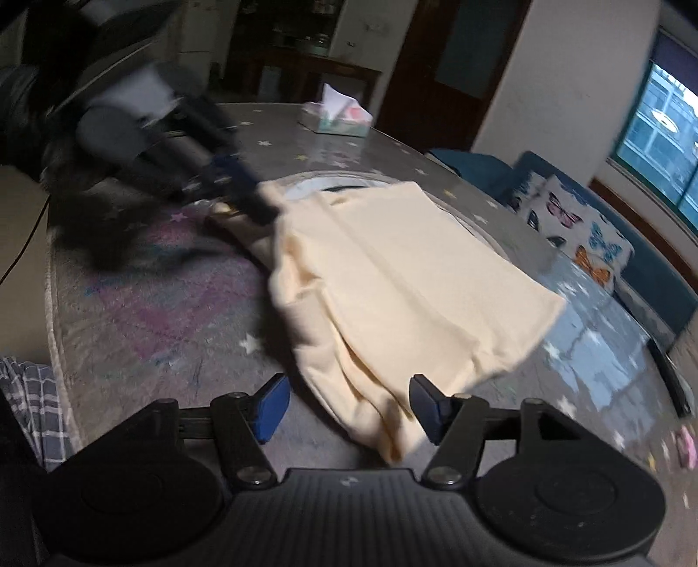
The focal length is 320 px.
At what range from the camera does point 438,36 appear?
1.846 meters

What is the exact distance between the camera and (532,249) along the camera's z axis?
1.507 ft

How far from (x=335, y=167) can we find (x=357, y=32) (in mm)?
2700

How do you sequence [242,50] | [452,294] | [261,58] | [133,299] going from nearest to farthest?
[133,299] < [452,294] < [261,58] < [242,50]

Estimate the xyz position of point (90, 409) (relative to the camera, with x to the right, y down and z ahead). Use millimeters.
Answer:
(-147, 61, 132)

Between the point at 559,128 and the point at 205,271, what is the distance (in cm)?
210.3

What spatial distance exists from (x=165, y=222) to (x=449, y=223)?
346 mm

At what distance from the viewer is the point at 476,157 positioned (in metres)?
1.453

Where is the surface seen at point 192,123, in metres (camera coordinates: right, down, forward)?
(-0.111, -0.127, 0.183)

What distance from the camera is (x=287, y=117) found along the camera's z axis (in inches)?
24.44

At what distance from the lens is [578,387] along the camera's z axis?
0.842 feet

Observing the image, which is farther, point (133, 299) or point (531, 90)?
point (531, 90)

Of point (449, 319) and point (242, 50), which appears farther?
point (242, 50)

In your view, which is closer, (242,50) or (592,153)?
(592,153)

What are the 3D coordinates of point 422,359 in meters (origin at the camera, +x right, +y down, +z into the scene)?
(0.049, 0.038, 0.211)

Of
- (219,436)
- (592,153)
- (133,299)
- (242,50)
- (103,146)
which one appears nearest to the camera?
(219,436)

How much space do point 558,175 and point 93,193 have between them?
1962 mm

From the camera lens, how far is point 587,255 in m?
1.171

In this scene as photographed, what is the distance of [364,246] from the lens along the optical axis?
0.991ft

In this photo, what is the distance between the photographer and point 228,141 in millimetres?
201

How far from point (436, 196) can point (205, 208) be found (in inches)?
13.95

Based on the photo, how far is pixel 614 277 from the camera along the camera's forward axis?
1.122 metres

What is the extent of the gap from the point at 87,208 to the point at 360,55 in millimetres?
2806
